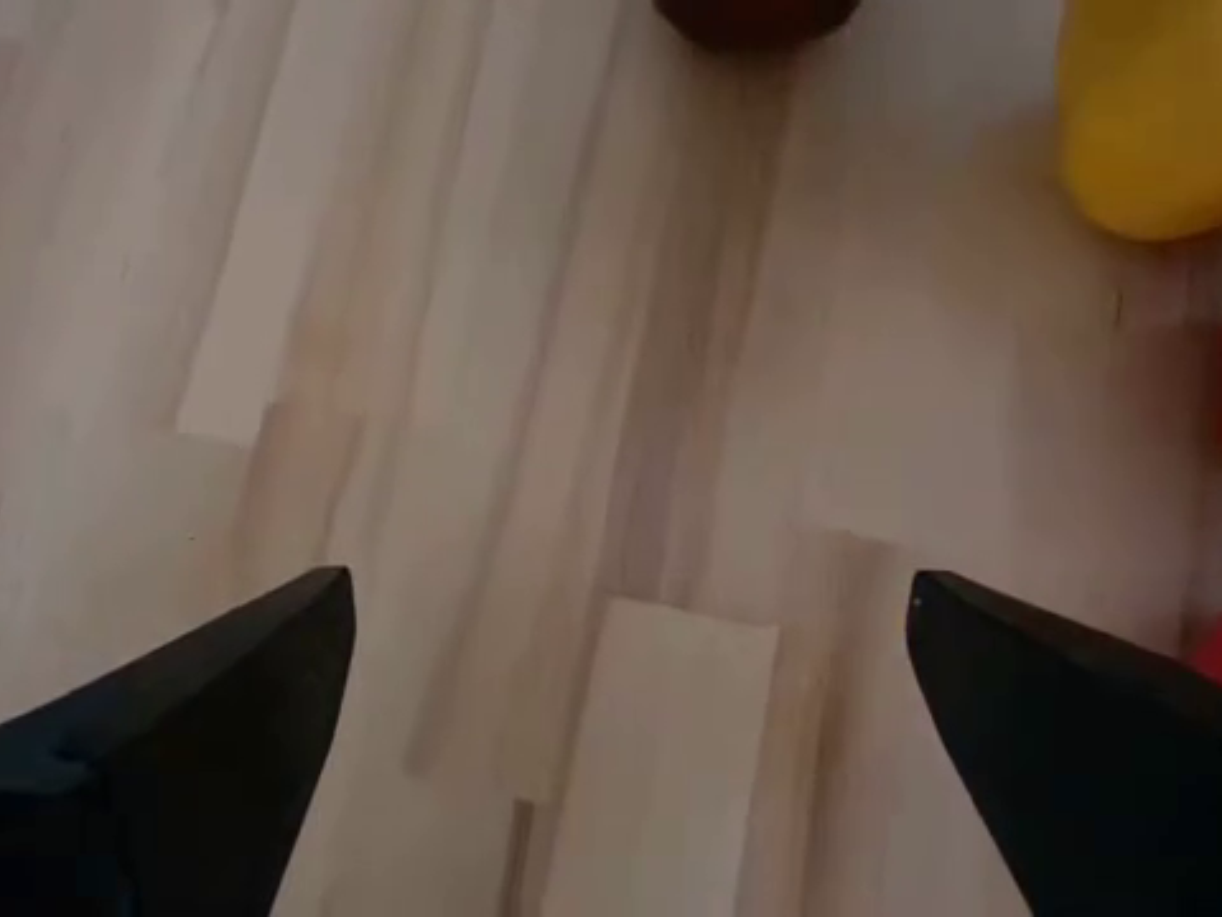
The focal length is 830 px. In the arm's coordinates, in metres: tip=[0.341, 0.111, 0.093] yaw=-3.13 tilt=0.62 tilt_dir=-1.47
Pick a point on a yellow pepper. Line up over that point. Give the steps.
Yellow pepper: pixel (1218, 90)
Where the gripper would land: (639, 646)
Error right in the image ~ 0.110 m
Error up in the image ~ 0.098 m
Image right, in the arm's axes = (cos(yaw), sin(yaw)) = (cos(-3.13), sin(-3.13)) = (-1.000, -0.012)
Image up, in the arm's axes = (-sin(yaw), cos(yaw)) = (0.012, -1.000)
Move = error right * image right + error up * image up = 0.110 * (-1.000, -0.012) + 0.098 * (0.012, -1.000) = (-0.109, -0.099) m
Target = tip + move = (0.341, 0.111) + (-0.109, -0.099) = (0.232, 0.012) m
Length of the move = sqrt((-0.109)**2 + (-0.099)**2) = 0.147 m
Lined up before moving (within 0.02 m)? 0.147 >= 0.02, so no
